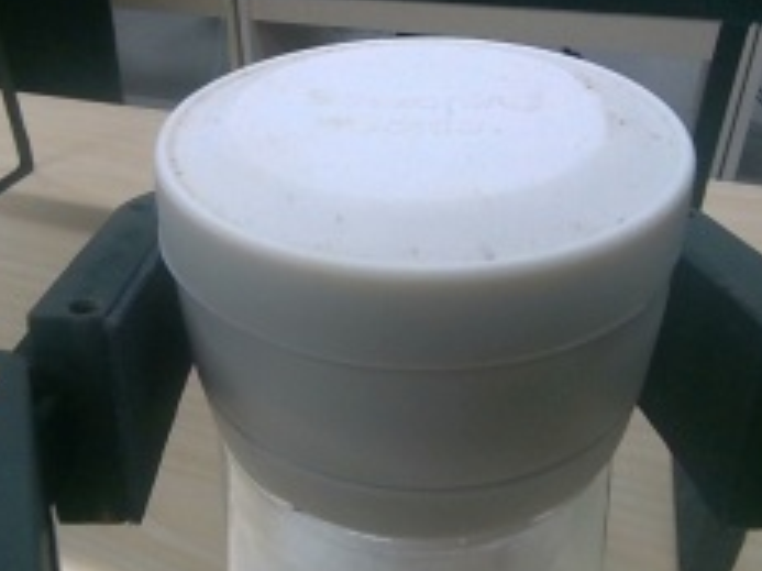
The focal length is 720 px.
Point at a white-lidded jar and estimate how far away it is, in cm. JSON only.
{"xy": [427, 285], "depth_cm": 5.7}
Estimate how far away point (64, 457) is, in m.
0.07
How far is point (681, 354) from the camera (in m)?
0.08
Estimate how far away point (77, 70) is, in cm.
161.3
